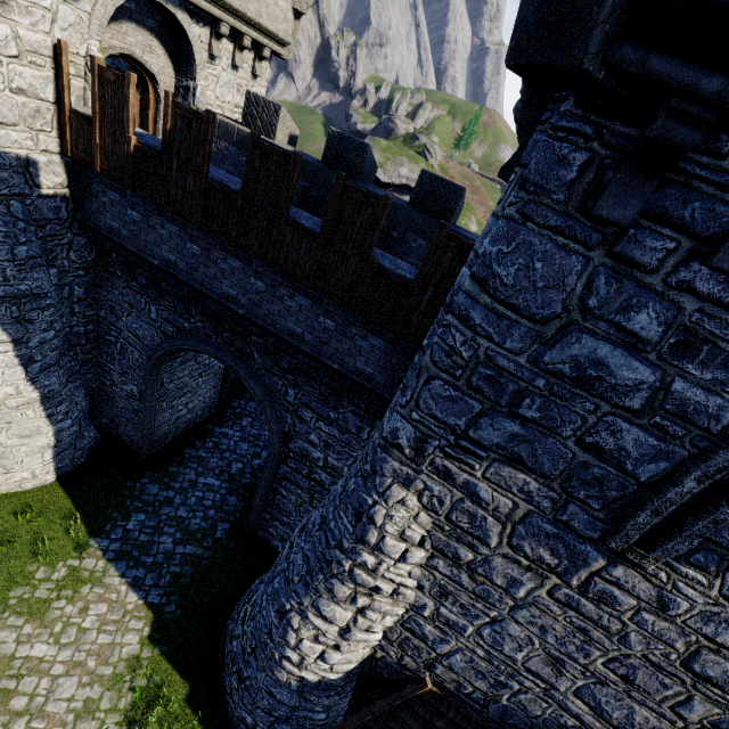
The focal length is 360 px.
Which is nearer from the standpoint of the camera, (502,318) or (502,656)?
(502,318)

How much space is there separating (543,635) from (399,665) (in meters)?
3.26

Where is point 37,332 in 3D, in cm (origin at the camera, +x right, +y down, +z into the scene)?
(-896, -89, 998)

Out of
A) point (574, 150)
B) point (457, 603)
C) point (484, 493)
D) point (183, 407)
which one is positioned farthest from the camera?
point (183, 407)

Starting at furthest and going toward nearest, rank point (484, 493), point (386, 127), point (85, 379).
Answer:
point (386, 127) > point (85, 379) > point (484, 493)

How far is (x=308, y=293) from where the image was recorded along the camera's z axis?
794 cm

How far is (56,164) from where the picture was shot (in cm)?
880

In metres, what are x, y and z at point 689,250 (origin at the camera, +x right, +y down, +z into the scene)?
(2.77, -0.98, 3.11)

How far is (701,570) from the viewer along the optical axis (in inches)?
163

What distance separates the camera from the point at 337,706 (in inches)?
326

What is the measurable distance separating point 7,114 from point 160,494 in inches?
448

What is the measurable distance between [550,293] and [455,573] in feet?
14.5

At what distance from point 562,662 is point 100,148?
13.3m

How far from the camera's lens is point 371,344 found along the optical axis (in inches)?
308

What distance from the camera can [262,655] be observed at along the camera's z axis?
7.96 m

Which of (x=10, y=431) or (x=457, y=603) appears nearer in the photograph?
(x=457, y=603)

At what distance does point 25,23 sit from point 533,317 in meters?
11.0

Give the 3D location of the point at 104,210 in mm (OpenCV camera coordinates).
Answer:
(-6616, -3923, 9266)

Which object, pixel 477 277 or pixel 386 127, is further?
pixel 386 127

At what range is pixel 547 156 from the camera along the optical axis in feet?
10.8

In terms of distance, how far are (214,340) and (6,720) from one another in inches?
376

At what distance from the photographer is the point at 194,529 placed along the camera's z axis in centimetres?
1266

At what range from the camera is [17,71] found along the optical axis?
7418mm
